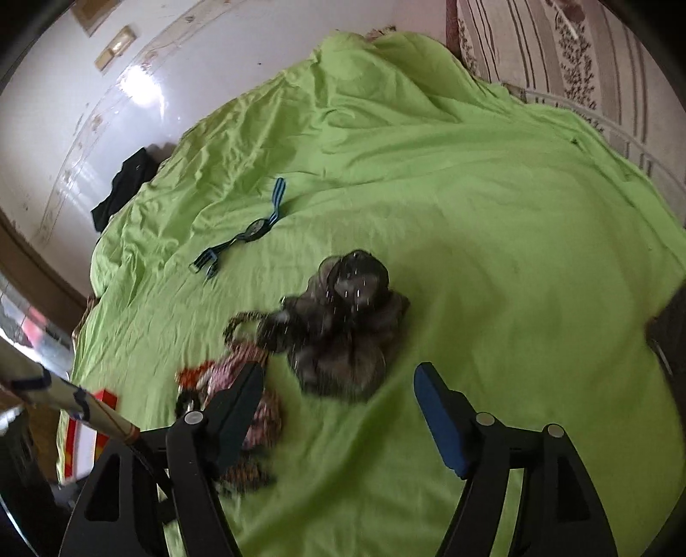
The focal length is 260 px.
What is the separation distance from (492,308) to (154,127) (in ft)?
3.09

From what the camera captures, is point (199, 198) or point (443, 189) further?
point (199, 198)

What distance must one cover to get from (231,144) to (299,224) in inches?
9.69

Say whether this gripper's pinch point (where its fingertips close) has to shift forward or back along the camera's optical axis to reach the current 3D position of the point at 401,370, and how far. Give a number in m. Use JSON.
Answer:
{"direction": "forward", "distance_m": 0.021}

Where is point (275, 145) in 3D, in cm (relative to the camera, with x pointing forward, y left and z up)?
(38.3, 10.5, 25.2)

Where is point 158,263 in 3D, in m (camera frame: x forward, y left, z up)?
(0.507, 0.418, 0.075)

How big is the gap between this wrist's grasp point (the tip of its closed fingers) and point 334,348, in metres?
0.02

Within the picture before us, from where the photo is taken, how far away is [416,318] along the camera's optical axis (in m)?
0.17

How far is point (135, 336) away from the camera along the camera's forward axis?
387 mm

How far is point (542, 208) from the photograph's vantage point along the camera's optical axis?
153mm

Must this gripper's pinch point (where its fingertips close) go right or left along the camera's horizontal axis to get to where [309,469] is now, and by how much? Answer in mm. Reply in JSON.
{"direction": "left", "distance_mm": 20}

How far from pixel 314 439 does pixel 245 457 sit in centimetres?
6.0

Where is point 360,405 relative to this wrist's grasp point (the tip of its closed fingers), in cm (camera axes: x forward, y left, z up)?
(2.6, -1.3, -3.2)

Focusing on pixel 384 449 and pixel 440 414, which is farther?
pixel 384 449

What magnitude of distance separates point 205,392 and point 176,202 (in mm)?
403

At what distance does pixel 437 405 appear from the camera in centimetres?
7.9

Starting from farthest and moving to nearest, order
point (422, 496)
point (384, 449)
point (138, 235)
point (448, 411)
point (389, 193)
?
point (138, 235)
point (389, 193)
point (384, 449)
point (422, 496)
point (448, 411)

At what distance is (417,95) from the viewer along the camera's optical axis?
0.27 m

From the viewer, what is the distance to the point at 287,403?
186 mm

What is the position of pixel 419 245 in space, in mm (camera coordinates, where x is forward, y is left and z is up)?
(209, -68, 42)

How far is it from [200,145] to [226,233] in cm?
20.6

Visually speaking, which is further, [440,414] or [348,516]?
[348,516]

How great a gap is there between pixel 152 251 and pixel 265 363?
49.1 cm

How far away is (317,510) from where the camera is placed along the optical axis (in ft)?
0.41

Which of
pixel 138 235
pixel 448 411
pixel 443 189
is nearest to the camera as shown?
pixel 448 411

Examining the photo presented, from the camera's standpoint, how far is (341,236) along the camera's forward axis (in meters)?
0.26

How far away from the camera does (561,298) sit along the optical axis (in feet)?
0.40
